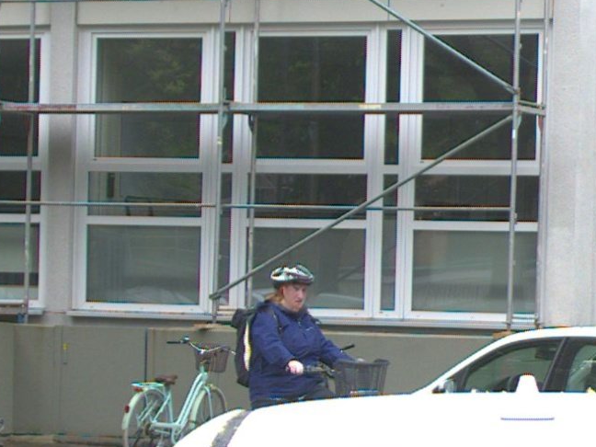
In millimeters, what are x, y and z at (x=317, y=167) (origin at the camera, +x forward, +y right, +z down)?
(31370, 196, -552)

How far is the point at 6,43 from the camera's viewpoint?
118 feet

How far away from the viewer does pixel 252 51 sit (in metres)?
30.7

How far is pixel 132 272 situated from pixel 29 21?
278cm

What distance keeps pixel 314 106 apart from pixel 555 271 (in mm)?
2817

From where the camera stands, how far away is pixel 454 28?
3075 cm

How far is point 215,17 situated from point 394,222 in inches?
111

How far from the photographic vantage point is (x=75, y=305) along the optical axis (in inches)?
1279

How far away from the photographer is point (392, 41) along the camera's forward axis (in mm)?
30947

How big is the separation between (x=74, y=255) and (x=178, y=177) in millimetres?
1877

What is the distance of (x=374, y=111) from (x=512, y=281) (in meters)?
2.15

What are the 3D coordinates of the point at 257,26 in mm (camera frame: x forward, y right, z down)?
(31654, -411, -1953)

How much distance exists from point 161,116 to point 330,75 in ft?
13.4

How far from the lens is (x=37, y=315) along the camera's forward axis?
3266 centimetres

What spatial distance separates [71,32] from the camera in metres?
32.7

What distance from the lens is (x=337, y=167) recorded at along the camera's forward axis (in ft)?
103

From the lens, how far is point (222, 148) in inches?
1372

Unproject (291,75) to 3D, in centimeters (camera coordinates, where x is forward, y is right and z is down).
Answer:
(3617, -8, -168)
